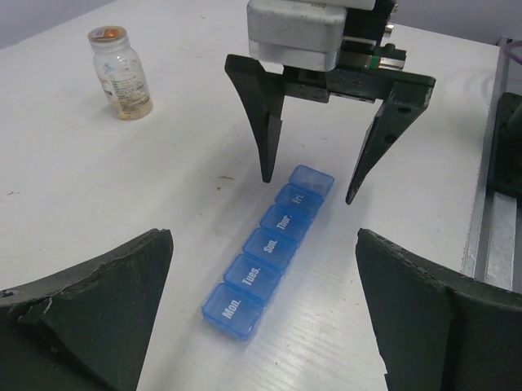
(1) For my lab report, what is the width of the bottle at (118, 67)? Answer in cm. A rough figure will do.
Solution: approximately 5 cm
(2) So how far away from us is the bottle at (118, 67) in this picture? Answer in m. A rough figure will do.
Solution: approximately 0.35 m
